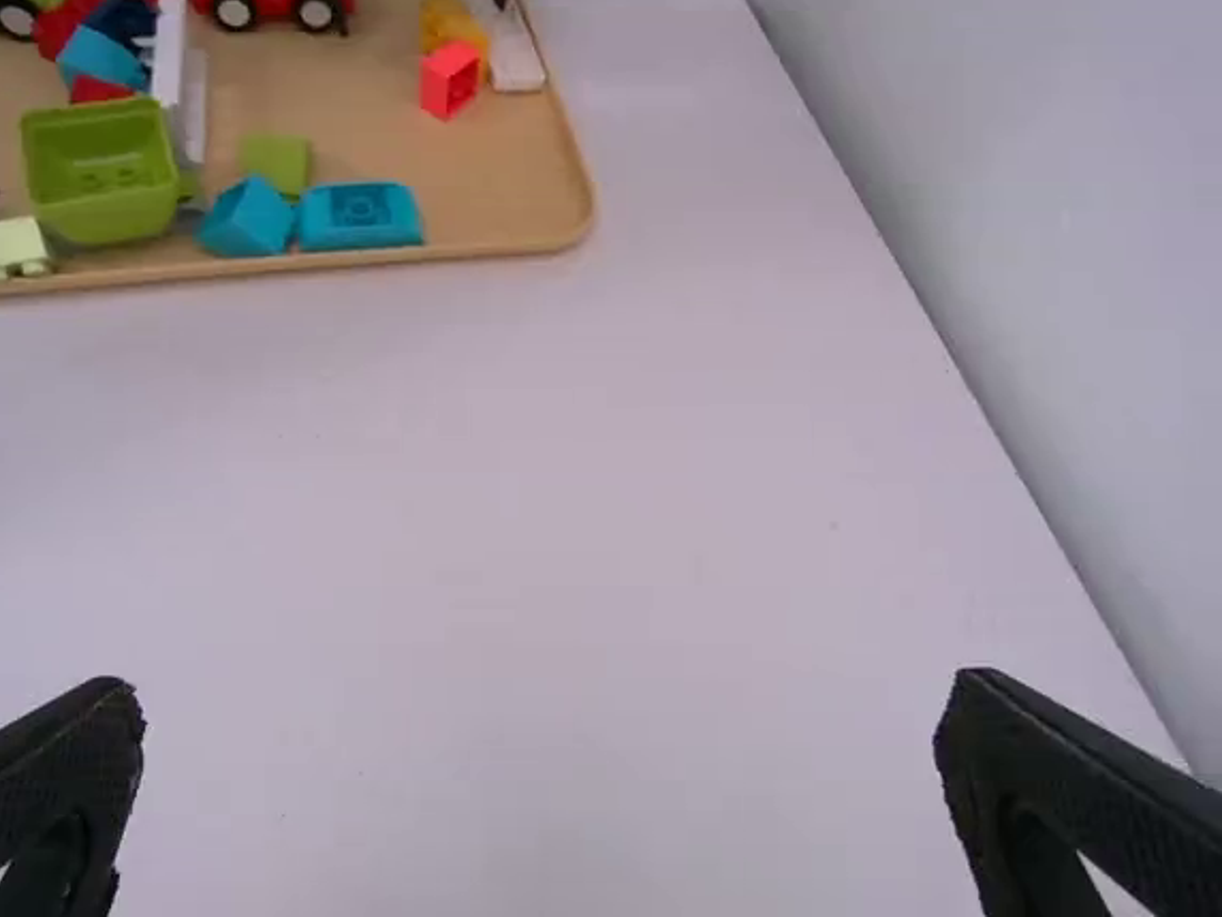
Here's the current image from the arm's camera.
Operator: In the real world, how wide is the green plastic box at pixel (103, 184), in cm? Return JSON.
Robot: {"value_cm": 6.6}
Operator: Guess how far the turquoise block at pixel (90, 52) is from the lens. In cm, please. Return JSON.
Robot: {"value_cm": 44.4}
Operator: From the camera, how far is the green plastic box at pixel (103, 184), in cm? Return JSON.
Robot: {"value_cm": 41.0}
